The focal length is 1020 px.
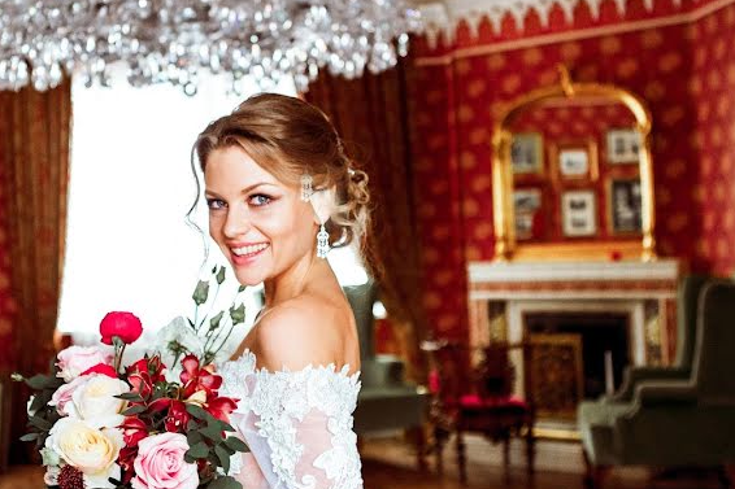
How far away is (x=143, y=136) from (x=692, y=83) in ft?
12.6

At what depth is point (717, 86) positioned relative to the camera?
670 cm

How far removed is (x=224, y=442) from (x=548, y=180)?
630 cm

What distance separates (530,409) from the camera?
642 cm

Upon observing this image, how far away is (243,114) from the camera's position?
1.57 metres

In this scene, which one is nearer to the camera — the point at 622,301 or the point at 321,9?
the point at 321,9

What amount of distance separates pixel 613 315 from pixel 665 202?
836 mm

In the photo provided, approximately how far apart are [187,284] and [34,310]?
1.20m

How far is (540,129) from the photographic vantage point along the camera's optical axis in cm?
743

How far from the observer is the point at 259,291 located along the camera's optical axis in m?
7.06

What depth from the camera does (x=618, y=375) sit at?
7108 mm

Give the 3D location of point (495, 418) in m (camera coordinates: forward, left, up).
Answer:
(6.37, -0.79, -1.08)

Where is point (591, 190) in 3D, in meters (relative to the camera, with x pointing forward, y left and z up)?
(7.28, -1.54, 0.37)

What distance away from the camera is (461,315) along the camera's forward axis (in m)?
7.71

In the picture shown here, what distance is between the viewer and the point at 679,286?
6612 mm

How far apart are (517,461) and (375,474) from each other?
105 centimetres

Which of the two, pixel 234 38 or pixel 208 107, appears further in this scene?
pixel 208 107

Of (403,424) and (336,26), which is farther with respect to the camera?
(403,424)

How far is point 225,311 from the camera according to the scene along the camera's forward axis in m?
1.43

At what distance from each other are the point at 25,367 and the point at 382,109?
10.8 ft

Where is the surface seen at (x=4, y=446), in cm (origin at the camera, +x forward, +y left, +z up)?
(690, 252, -141)
